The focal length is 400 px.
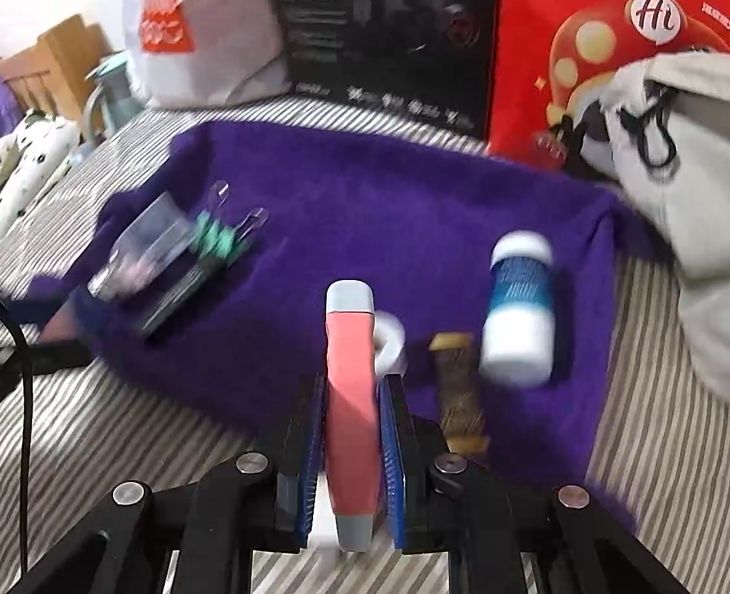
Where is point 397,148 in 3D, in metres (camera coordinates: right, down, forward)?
(0.023, -0.104, 0.268)

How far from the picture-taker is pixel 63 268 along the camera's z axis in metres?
0.29

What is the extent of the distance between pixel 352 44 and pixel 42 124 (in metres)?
1.28

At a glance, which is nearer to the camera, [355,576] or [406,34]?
[355,576]

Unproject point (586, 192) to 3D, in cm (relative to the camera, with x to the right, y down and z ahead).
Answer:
(14.4, -6.6, 22.5)

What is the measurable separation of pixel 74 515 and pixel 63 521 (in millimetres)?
12

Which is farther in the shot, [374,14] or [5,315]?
[374,14]

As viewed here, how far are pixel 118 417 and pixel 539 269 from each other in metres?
0.26

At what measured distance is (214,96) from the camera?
37.2 centimetres

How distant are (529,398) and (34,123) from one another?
158.6cm

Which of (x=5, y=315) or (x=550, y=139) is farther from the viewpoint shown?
(x=550, y=139)

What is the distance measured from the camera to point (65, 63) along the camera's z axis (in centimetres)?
57.8

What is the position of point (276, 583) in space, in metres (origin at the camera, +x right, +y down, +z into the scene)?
(-0.041, 0.137, 0.153)

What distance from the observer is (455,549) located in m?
0.07

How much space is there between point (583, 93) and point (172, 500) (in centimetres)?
29.5

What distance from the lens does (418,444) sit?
89mm

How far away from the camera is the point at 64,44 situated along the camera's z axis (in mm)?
550

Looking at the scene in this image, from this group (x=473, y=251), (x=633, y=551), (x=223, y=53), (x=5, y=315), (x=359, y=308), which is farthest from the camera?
(x=223, y=53)

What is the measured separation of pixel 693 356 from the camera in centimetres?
18.6

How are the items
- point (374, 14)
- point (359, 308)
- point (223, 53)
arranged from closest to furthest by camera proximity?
point (359, 308) → point (374, 14) → point (223, 53)

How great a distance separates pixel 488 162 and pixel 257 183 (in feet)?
0.58

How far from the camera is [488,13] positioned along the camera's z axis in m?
0.23

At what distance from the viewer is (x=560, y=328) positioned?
211mm
